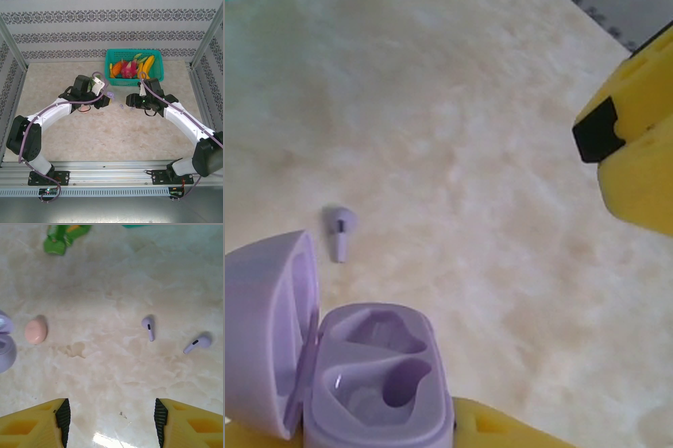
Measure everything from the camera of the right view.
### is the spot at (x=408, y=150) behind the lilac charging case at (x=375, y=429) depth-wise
yes

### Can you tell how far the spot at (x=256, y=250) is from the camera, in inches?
3.2 inches

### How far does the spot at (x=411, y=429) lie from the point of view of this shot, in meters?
0.069 meters

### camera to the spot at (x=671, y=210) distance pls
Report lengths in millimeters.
132 millimeters

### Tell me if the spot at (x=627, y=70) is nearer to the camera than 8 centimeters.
no

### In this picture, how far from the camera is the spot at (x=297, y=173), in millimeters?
308 millimeters

